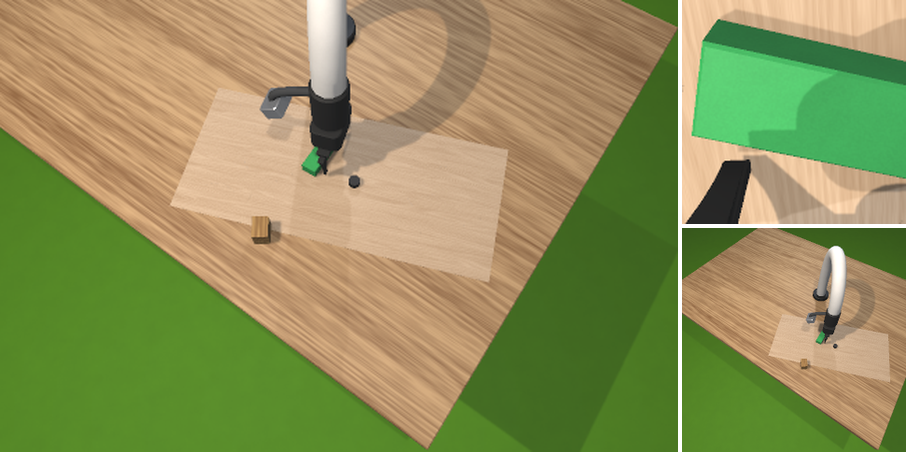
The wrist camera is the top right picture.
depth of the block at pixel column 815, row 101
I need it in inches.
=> 4.7
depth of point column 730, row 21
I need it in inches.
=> 5.2
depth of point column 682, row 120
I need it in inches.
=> 5.8
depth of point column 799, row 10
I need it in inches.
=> 5.1
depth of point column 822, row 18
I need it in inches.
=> 5.1
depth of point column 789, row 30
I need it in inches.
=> 5.2
